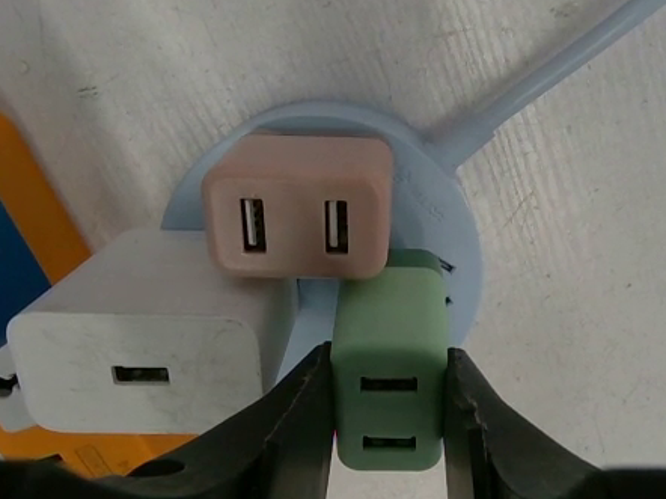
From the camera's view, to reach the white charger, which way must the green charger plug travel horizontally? Left
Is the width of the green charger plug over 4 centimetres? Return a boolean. False
